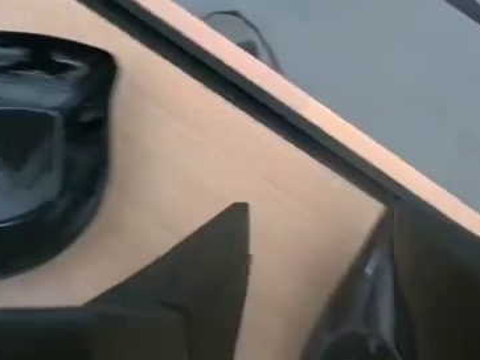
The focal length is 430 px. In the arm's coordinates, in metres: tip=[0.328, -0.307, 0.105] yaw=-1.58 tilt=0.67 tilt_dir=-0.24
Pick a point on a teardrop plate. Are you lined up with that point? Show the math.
Teardrop plate: at (348, 315)
Spot straight below the gripper: (281, 240)
Offset right in the picture ≈ 0.022 m
Offset up in the picture ≈ -0.028 m
Picture right, in the arm's axes = (cos(yaw), sin(yaw)) = (cos(-1.58), sin(-1.58)) = (-0.009, -1.000)
Picture up, in the arm's axes = (-sin(yaw), cos(yaw)) = (1.000, -0.009)
Move = offset right × picture right + offset up × picture up = 0.022 × (-0.009, -1.000) + (-0.028) × (1.000, -0.009) = (-0.028, -0.022) m
Target = tip + move = (0.328, -0.307) + (-0.028, -0.022) = (0.300, -0.329) m
Distance to move = √((-0.028)² + (-0.022)²) = 0.036 m
Lined up (within 0.02 m)? 0.036 ≥ 0.02, so no
